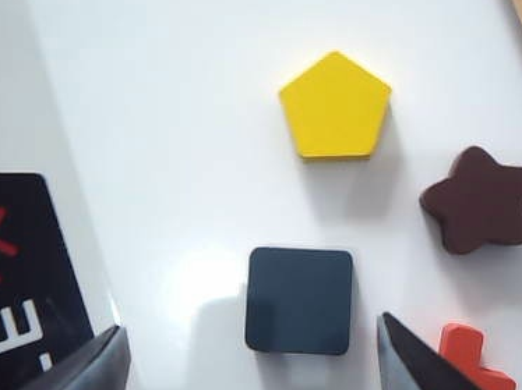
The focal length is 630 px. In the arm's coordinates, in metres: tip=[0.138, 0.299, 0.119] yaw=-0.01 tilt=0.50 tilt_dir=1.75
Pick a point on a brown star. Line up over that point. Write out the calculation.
Brown star: pixel (478, 205)
Where the gripper would land: (272, 316)
Gap right in the picture ≈ 0.060 m
Gap up in the picture ≈ 0.039 m
Picture right, in the arm's axes = (cos(yaw), sin(yaw)) = (cos(-0.01), sin(-0.01)) = (1.000, -0.010)
Picture up, in the arm's axes = (-sin(yaw), cos(yaw)) = (0.010, 1.000)
Move = gap right × picture right + gap up × picture up = 0.060 × (1.000, -0.010) + 0.039 × (0.010, 1.000) = (0.060, 0.038) m
Target = tip + move = (0.138, 0.299) + (0.060, 0.038) = (0.198, 0.337) m
Distance to move = √(0.060² + 0.038²) = 0.071 m
Lined up to begin with (within 0.02 m)? 0.071 ≥ 0.02, so no
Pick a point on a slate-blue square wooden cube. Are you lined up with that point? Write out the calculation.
Slate-blue square wooden cube: pixel (300, 289)
Where the gripper would land: (272, 316)
Gap right in the picture ≈ 0.008 m
Gap up in the picture ≈ 0.009 m
Picture right, in the arm's axes = (cos(yaw), sin(yaw)) = (cos(-0.01), sin(-0.01)) = (1.000, -0.010)
Picture up, in the arm's axes = (-sin(yaw), cos(yaw)) = (0.010, 1.000)
Move = gap right × picture right + gap up × picture up = 0.008 × (1.000, -0.010) + 0.009 × (0.010, 1.000) = (0.008, 0.009) m
Target = tip + move = (0.138, 0.299) + (0.008, 0.009) = (0.146, 0.308) m
Distance to move = √(0.008² + 0.009²) = 0.012 m
Lined up (within 0.02 m)? 0.012 < 0.02, so yes
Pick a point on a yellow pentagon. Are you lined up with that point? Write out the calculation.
Yellow pentagon: pixel (334, 102)
Where the gripper would land: (272, 316)
Gap right in the picture ≈ 0.014 m
Gap up in the picture ≈ 0.068 m
Picture right, in the arm's axes = (cos(yaw), sin(yaw)) = (cos(-0.01), sin(-0.01)) = (1.000, -0.010)
Picture up, in the arm's axes = (-sin(yaw), cos(yaw)) = (0.010, 1.000)
Move = gap right × picture right + gap up × picture up = 0.014 × (1.000, -0.010) + 0.068 × (0.010, 1.000) = (0.015, 0.068) m
Target = tip + move = (0.138, 0.299) + (0.015, 0.068) = (0.153, 0.367) m
Distance to move = √(0.015² + 0.068²) = 0.070 m
Lined up (within 0.02 m)? 0.070 ≥ 0.02, so no
